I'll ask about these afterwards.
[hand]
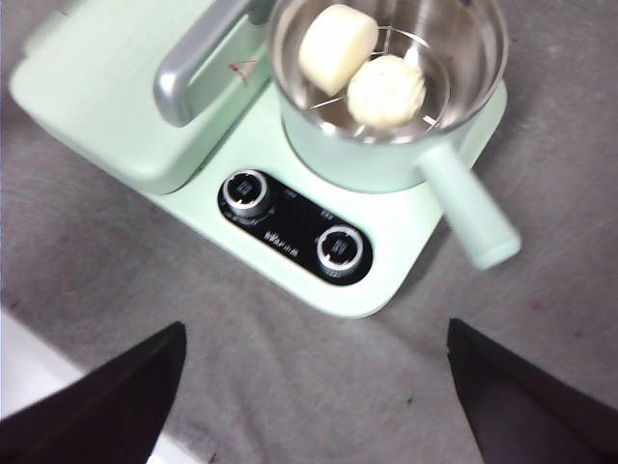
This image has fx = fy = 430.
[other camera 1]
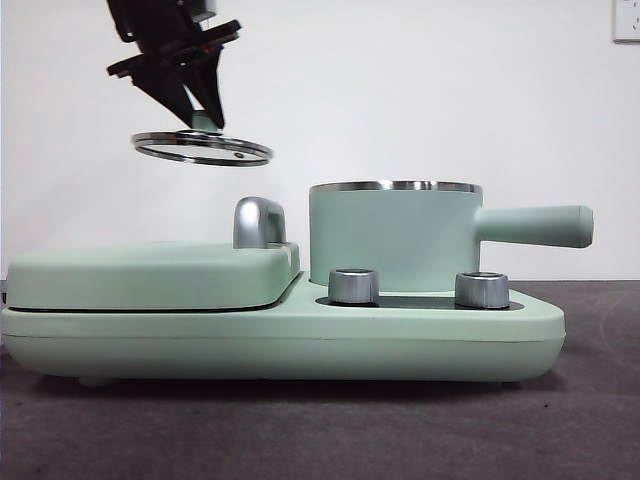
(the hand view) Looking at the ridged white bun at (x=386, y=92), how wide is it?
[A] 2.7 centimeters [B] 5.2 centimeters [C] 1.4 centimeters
B
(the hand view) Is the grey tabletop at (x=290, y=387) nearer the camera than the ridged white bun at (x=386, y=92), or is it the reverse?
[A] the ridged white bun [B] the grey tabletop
A
